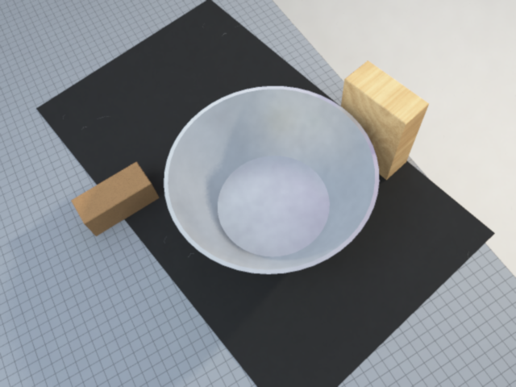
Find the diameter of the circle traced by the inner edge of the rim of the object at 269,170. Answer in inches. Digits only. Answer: 8.0
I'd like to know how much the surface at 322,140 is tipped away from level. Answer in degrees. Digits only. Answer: 61
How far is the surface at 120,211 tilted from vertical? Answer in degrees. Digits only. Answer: 0
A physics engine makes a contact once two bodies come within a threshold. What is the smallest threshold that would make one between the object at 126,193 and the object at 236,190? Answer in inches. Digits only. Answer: 1.8
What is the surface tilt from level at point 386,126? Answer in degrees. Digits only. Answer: 90
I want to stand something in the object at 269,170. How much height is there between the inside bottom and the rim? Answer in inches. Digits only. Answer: 2.9
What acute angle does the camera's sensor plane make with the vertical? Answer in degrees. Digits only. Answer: 62
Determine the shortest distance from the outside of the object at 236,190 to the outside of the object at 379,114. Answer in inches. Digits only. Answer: 0.4
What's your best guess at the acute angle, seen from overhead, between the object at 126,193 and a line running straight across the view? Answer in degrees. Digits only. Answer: 34
